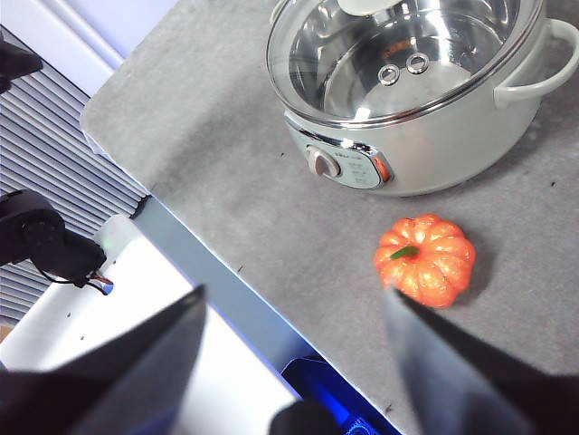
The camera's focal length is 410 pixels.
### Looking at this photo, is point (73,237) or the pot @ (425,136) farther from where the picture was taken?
Point (73,237)

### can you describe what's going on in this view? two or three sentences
a pale electric pot with a clear lid and a dial on the front sits on a grey surface, with a small orange pumpkin next to it. two blurry dark gripper fingers reach in from the bottom. off to the left there's a white surface, a ridged grey panel and some dark equipment with wires.

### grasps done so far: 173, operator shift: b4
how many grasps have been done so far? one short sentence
173 grasps have been done so far.

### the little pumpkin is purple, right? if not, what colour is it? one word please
orange

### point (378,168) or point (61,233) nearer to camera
Point (378,168)

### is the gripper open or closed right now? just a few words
it's open

